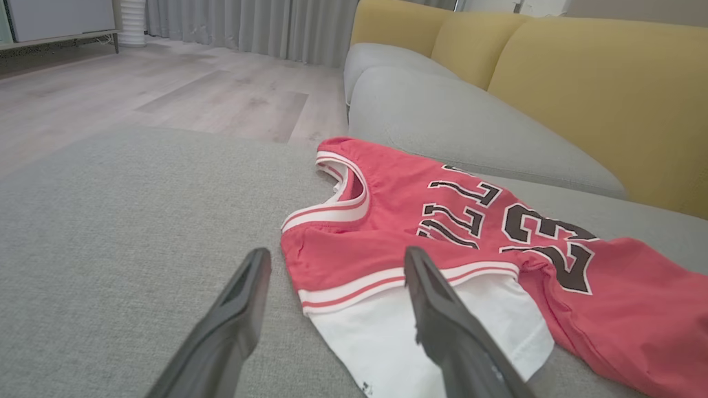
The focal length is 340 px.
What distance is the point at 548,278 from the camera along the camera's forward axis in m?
0.244

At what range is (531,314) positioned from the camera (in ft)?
0.685

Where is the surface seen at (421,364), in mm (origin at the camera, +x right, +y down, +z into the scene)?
(38, 94, 185)

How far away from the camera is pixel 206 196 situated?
303 millimetres

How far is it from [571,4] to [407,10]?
127.8cm

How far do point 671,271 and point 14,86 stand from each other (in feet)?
7.845

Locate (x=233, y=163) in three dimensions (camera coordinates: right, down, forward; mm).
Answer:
(-136, -40, 377)

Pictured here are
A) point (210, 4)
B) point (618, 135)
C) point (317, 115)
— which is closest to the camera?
point (618, 135)

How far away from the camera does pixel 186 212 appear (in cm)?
27.5

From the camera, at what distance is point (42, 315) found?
17.3 cm

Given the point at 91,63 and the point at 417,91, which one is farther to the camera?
the point at 91,63

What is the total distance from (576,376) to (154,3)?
14.313 ft

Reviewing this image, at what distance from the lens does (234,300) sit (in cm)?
7.9

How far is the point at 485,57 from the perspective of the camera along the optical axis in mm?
1719

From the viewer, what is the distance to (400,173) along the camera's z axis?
338 millimetres

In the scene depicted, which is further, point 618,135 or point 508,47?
point 508,47

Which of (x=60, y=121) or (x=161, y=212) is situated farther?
(x=60, y=121)

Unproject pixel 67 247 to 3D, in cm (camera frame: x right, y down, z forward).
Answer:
(-20.3, 3.4, 22.0)

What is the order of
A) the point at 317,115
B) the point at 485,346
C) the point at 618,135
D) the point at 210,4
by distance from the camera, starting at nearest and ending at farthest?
the point at 485,346 < the point at 618,135 < the point at 317,115 < the point at 210,4

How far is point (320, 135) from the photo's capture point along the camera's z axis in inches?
66.55

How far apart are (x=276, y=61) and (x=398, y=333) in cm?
357.9

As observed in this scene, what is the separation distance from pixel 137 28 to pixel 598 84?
3263 millimetres

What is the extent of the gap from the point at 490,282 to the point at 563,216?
0.224 m
